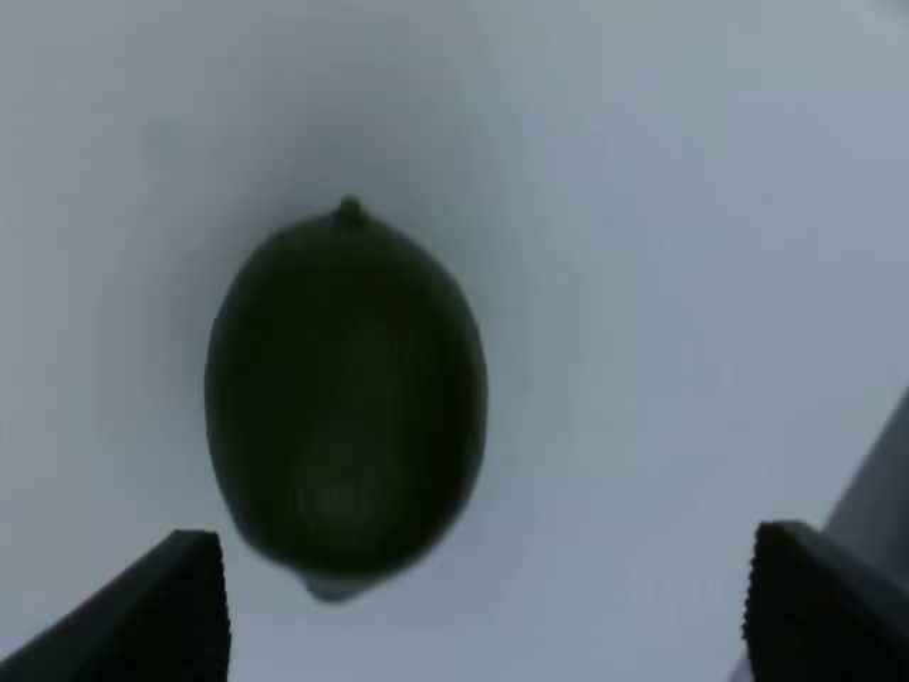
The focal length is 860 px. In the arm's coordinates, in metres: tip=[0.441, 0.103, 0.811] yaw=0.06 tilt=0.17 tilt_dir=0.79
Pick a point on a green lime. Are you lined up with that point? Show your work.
Green lime: pixel (344, 405)
Going straight down, the gripper lands at: (452, 447)
Offset right in the picture ≈ -0.019 m
Offset up in the picture ≈ 0.010 m
Picture right, in the arm's axes = (cos(yaw), sin(yaw)) = (cos(0.06), sin(0.06)) = (0.998, 0.060)
Picture up, in the arm's axes = (-sin(yaw), cos(yaw)) = (-0.060, 0.998)
Move = offset right × picture right + offset up × picture up = -0.019 × (0.998, 0.060) + 0.010 × (-0.060, 0.998) = (-0.020, 0.009) m
New position = tip + move = (0.441, 0.103) + (-0.020, 0.009) = (0.421, 0.112) m
Distance to move = √((-0.020)² + 0.009²) = 0.022 m
Lined up (within 0.02 m)? 0.022 ≥ 0.02, so no
